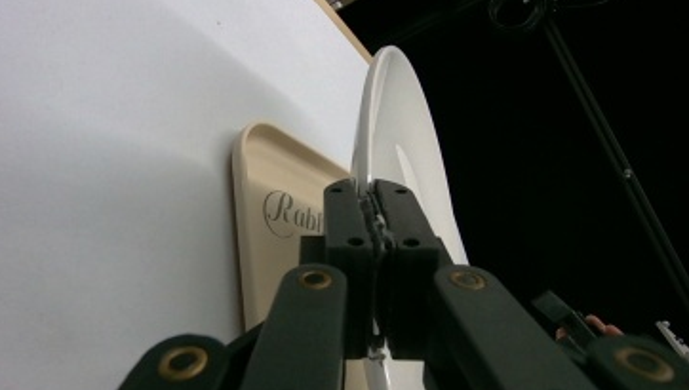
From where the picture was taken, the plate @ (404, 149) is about 241 mm away.
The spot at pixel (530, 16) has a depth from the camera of 1220 mm.
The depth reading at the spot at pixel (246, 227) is 203 mm.
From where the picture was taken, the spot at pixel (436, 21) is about 1319 mm away.
